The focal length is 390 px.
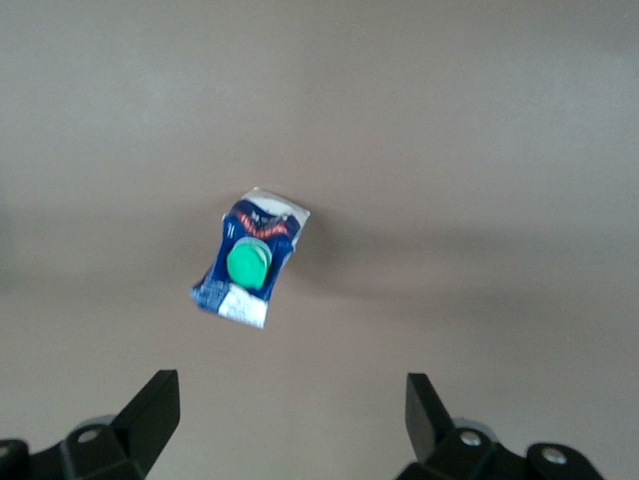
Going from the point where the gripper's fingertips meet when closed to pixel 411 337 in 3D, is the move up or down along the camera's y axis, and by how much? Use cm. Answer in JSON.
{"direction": "down", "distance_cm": 6.8}

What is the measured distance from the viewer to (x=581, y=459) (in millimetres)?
94

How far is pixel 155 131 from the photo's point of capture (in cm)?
45.2

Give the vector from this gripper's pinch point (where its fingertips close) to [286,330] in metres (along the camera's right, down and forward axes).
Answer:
(-0.037, 0.058, 0.349)

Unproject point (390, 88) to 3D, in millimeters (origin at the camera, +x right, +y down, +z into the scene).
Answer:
(78, -174, 438)

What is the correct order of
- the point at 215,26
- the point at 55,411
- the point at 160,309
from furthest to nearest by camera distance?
the point at 55,411, the point at 160,309, the point at 215,26

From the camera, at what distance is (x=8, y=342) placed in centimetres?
52.0

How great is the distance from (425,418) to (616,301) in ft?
1.708

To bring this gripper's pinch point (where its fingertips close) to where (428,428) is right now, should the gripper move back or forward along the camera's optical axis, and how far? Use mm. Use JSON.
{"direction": "back", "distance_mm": 48}

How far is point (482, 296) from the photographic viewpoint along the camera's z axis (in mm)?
499

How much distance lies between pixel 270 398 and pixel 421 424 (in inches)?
17.94

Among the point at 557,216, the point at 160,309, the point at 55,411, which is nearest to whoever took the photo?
the point at 557,216

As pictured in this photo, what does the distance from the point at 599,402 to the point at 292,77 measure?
1.963 ft

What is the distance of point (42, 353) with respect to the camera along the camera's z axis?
524mm

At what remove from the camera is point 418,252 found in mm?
485

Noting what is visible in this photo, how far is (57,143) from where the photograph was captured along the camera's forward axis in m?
0.456

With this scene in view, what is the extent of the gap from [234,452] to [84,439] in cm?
52.7

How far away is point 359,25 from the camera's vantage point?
42.3 cm

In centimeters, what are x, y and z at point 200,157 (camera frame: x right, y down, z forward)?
(-14.5, -10.0, 45.9)

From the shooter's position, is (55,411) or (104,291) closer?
(104,291)

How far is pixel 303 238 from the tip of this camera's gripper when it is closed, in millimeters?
324

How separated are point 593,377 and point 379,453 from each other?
316 mm

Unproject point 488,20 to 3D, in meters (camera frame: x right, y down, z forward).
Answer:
(0.183, -0.243, 0.420)

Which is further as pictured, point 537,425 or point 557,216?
point 537,425

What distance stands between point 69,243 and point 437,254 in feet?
1.529

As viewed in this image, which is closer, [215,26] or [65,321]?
[215,26]

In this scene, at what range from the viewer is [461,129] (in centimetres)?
44.9
